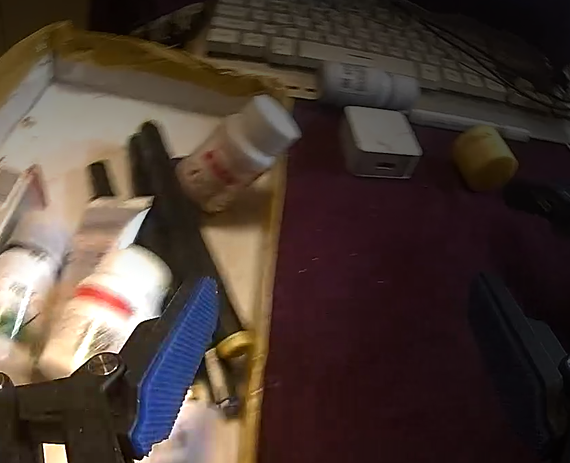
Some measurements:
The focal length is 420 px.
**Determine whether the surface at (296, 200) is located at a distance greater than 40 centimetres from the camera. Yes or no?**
no

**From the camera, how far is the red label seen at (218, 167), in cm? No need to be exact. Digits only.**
20

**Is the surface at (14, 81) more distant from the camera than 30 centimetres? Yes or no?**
no

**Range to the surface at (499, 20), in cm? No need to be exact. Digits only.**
38

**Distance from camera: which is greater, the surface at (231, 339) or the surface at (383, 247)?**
surface at (383, 247)

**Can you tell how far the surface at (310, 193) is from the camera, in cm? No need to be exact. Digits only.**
26

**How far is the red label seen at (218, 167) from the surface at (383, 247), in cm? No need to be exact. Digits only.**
10

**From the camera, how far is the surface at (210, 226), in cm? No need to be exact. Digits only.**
23

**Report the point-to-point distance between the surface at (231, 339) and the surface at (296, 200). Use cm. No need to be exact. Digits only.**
11

